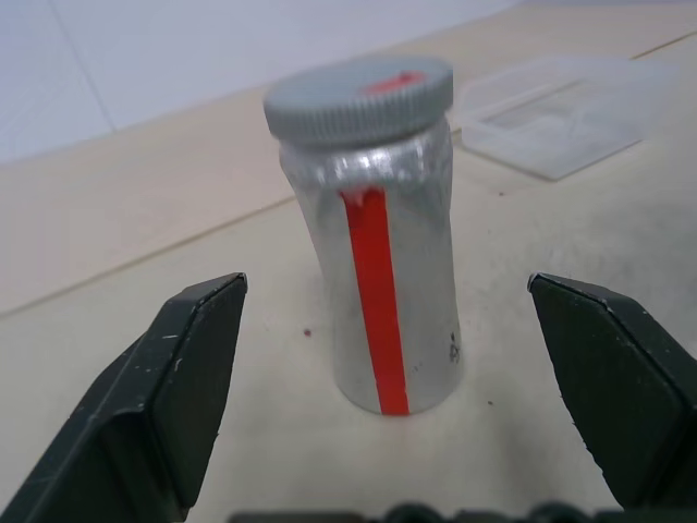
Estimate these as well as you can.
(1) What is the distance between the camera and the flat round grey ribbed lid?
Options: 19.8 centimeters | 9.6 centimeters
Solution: 9.6 centimeters
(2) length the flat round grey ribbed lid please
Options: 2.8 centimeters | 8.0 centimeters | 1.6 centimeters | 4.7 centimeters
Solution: 4.7 centimeters
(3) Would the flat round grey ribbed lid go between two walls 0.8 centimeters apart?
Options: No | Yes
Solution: No
